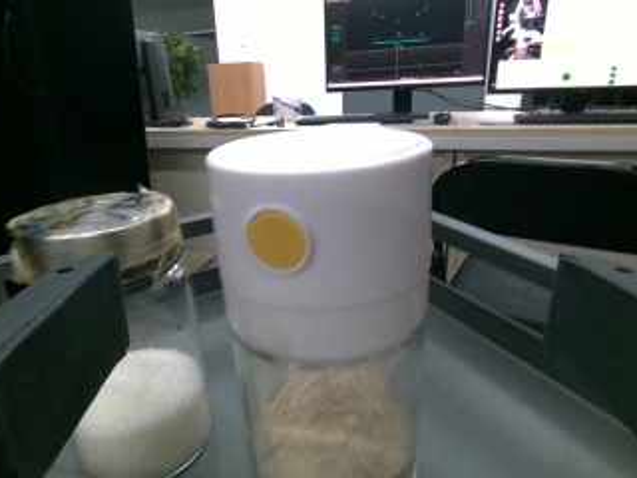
From the white-lidded jar seen at <323, 239> to the foil-lidded jar seen at <156, 397> it is 110 millimetres.
In this image, the depth of the foil-lidded jar seen at <156, 397> is roughly 165 millimetres.
Of pixel <132, 158> and the white-lidded jar seen at <323, 239>, the camera is closer to the white-lidded jar seen at <323, 239>.
The distance between the lens and pixel <299, 44> is 4002 millimetres.
Measured point to point, pixel <219, 443> and pixel <132, 158> are 1350 millimetres apart.
The estimated depth of pixel <16, 66> from the camera is 1229 millimetres.
